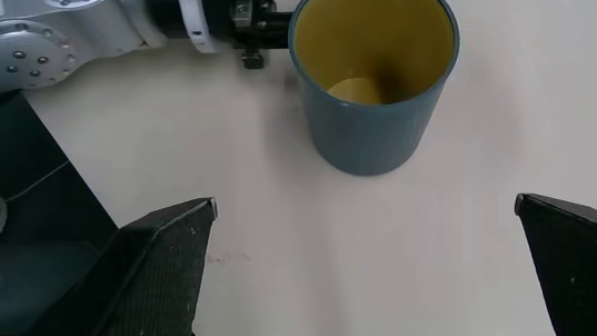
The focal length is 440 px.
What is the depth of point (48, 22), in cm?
23.3
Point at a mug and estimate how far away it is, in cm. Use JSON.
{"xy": [374, 33], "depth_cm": 24.7}
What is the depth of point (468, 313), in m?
0.235
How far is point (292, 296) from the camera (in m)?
0.240
